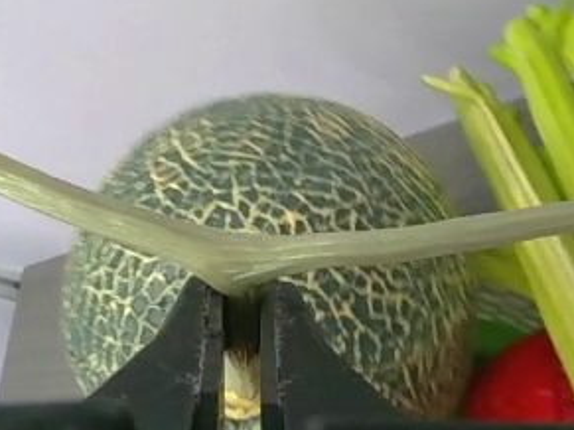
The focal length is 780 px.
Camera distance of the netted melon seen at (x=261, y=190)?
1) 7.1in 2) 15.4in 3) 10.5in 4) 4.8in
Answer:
1
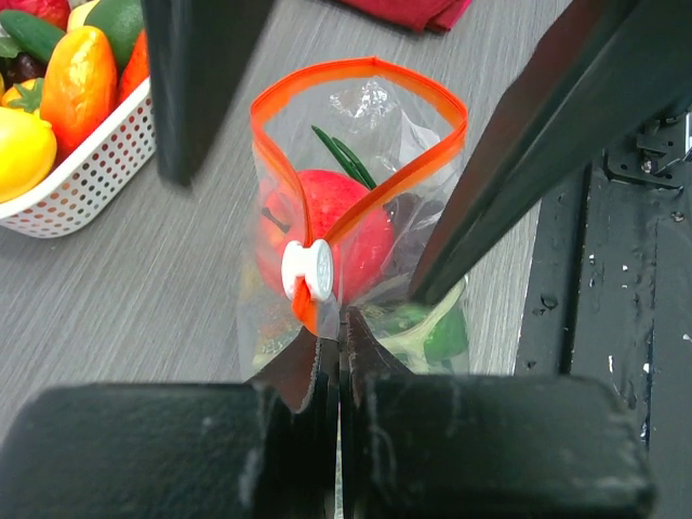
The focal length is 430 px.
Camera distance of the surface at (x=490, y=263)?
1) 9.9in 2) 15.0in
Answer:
2
